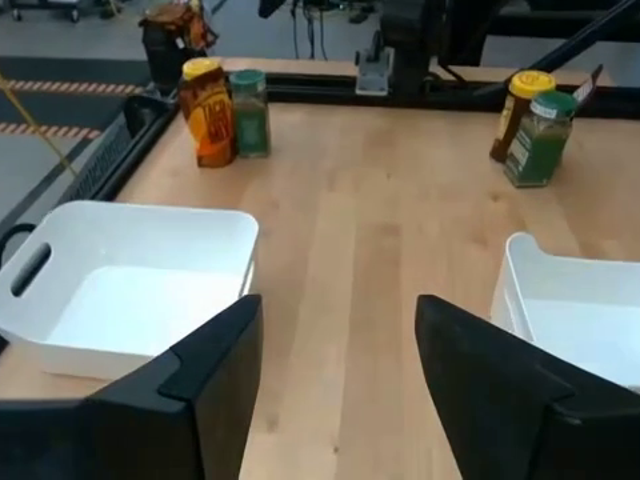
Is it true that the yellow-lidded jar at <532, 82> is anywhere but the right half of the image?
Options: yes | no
no
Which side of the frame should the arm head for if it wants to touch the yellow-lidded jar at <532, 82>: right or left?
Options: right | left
right
